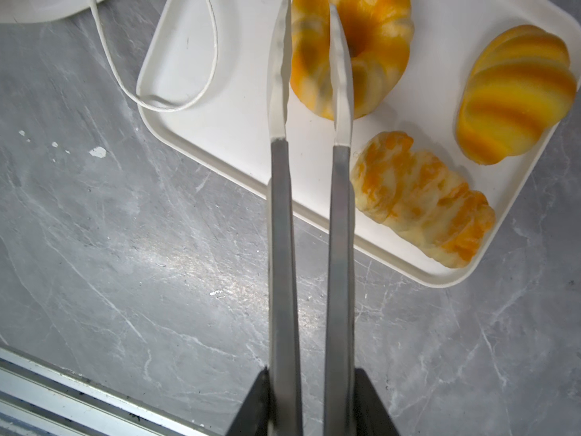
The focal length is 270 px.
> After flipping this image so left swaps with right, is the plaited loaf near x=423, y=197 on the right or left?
left
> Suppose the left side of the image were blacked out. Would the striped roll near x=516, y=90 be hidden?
no
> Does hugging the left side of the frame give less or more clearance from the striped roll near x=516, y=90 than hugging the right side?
more
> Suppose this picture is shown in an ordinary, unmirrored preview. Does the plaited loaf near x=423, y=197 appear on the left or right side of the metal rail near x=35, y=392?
right
